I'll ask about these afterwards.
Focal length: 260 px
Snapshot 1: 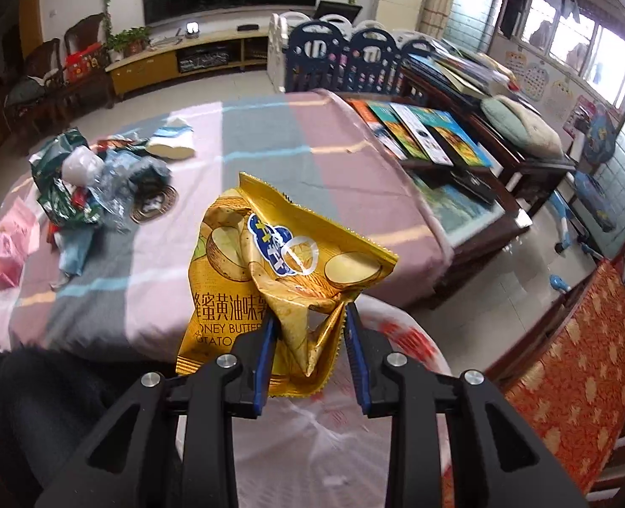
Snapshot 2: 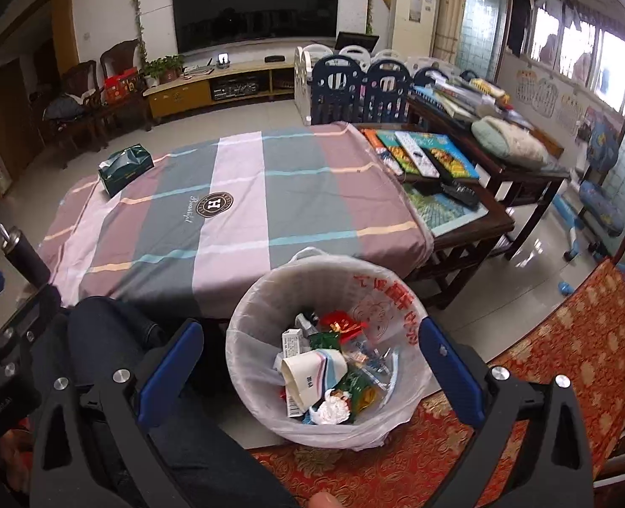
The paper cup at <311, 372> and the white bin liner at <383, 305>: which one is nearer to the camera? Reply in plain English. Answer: The paper cup is the nearer one.
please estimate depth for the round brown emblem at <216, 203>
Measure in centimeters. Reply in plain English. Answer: It's roughly 50.9 cm from the lens.
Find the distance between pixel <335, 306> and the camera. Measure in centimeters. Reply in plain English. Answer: It's 45.3 cm away.
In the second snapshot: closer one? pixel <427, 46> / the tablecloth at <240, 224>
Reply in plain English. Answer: The tablecloth at <240, 224> is closest.
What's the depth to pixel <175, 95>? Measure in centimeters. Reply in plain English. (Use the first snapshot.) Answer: Close to 156.6 cm.
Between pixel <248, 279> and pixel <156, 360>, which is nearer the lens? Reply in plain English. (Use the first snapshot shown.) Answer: pixel <248, 279>
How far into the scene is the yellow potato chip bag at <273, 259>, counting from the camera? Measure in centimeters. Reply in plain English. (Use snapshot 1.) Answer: Roughly 12.0 cm from the viewpoint.
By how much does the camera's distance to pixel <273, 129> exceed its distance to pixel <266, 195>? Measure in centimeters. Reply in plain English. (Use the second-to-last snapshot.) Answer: Close to 31.4 cm.
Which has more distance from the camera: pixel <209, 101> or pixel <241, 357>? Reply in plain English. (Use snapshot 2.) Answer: Pixel <209, 101> is the farther one.
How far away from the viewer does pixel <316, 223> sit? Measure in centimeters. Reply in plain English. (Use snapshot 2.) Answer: Roughly 47.3 cm.
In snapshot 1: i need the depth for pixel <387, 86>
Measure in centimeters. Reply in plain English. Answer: Approximately 149.1 cm.
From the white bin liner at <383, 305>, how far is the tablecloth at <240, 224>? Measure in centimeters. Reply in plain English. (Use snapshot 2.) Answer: Just about 28.9 cm.
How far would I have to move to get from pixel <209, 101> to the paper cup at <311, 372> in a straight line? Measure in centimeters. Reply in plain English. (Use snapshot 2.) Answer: roughly 248.1 cm
